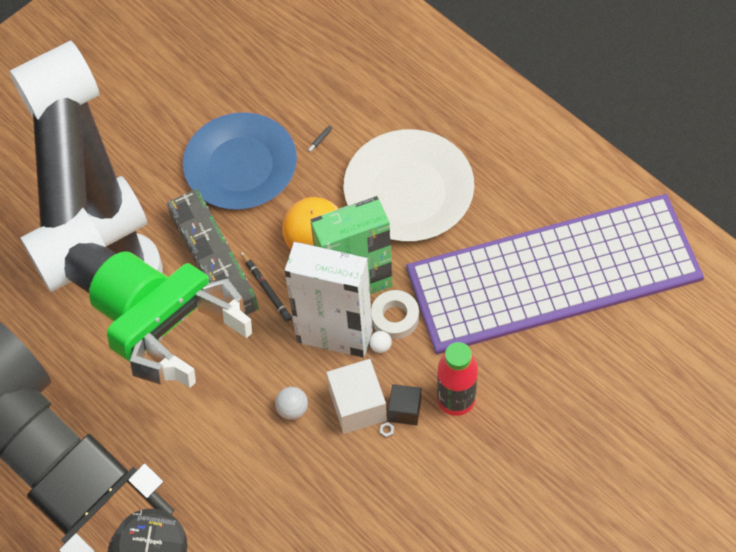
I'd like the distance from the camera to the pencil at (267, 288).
around 1.94 metres
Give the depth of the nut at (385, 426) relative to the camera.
around 1.85 metres
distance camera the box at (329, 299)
around 1.78 metres
